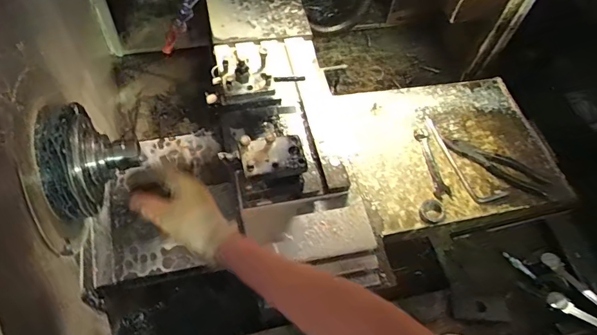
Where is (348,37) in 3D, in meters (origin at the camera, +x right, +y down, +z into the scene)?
(0.154, -0.402, 1.315)

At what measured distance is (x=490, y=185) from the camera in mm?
813

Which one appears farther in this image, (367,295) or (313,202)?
(313,202)

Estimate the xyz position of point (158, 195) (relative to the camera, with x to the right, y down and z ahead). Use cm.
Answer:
(-16.3, 3.3, 50.0)

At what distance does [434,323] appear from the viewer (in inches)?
37.04

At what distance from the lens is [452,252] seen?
102.2 cm

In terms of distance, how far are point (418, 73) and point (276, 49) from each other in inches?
27.10

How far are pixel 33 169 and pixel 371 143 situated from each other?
56.9cm

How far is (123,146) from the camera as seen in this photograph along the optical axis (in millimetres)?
627

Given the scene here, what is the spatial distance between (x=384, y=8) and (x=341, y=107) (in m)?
0.53

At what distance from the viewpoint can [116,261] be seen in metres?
0.72

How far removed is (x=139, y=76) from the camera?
1.22 m

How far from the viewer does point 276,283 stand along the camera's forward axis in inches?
19.37

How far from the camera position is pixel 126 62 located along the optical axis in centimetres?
119.6

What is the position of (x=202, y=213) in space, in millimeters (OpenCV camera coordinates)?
(-111, 53, 494)

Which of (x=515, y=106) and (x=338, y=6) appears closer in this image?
(x=515, y=106)

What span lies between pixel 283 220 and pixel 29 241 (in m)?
0.35

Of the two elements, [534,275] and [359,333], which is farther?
[534,275]

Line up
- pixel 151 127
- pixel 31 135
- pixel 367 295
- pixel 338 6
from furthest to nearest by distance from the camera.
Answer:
pixel 338 6 > pixel 151 127 > pixel 31 135 > pixel 367 295

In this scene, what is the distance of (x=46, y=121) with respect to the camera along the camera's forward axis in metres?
0.56

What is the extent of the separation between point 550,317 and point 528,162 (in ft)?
1.08

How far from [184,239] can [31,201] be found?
197 millimetres

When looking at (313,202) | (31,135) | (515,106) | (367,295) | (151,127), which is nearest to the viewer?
(367,295)
